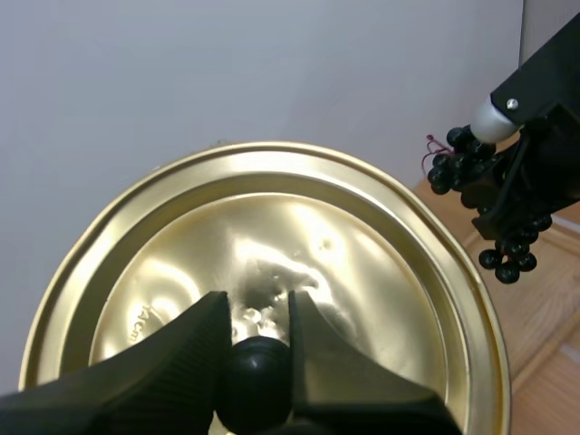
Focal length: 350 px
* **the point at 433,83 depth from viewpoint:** 22 inches.
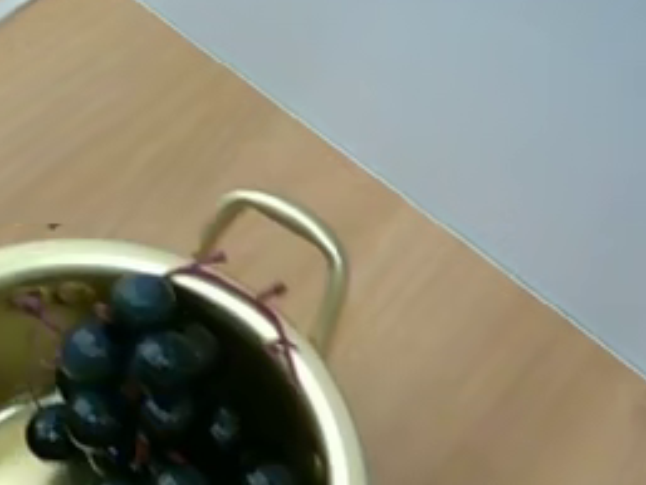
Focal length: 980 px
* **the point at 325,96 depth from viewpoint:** 17 inches.
